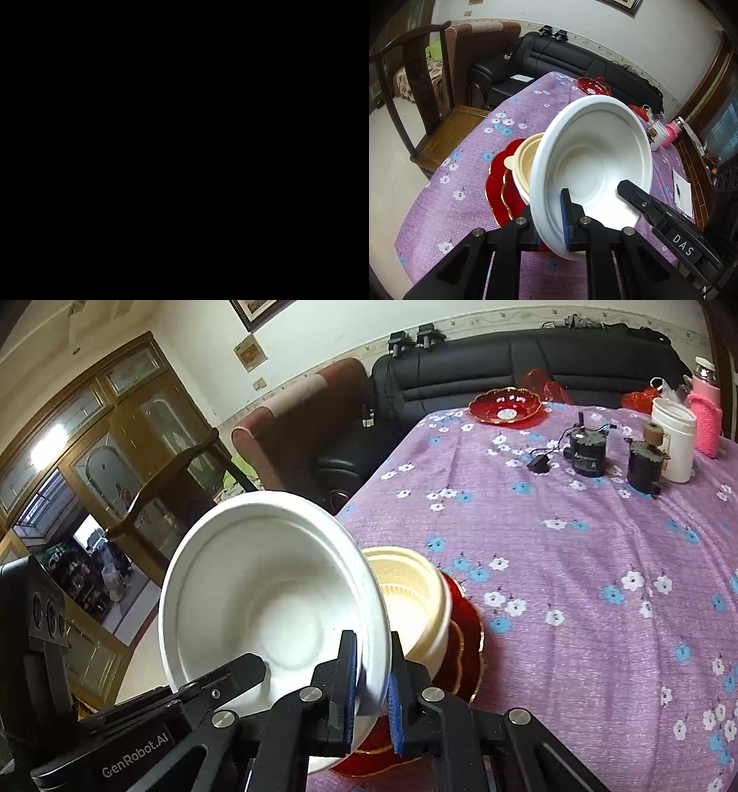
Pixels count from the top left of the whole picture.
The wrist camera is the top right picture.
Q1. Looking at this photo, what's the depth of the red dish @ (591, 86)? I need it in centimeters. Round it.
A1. 64 cm

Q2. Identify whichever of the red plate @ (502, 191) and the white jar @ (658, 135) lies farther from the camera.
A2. the white jar

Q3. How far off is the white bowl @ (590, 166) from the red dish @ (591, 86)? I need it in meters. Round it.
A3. 0.63 m

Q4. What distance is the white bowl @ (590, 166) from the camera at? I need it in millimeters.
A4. 142 mm

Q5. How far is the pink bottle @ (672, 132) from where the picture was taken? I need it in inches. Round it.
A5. 20 in

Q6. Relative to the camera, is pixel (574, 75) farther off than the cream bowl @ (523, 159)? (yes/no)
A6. yes

